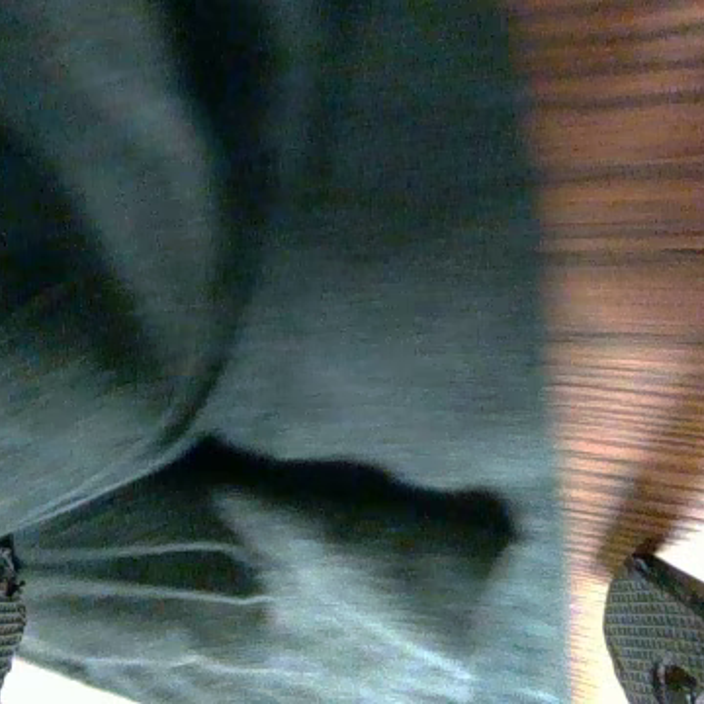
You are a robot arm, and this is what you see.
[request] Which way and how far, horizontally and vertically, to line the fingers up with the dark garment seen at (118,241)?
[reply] Left 1.1 inches, up 1.9 inches
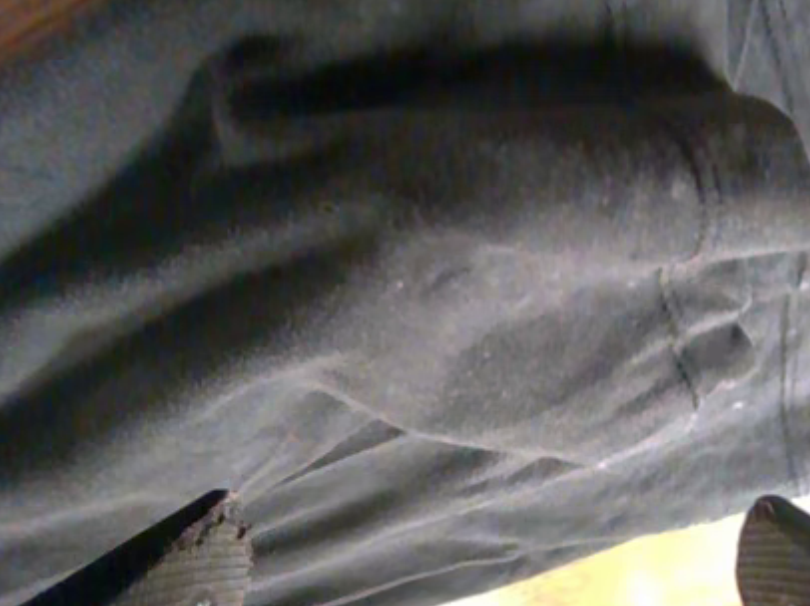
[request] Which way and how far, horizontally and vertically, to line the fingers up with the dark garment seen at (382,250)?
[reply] Left 0.9 inches, up 0.9 inches
